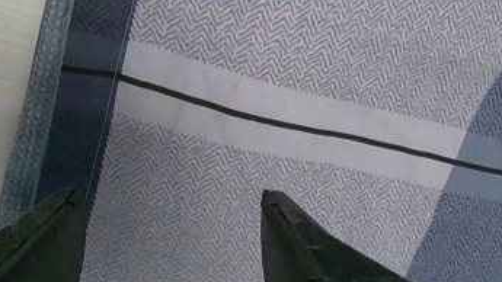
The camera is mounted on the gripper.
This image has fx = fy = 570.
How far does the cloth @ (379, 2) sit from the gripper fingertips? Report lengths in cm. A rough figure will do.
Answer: 13 cm
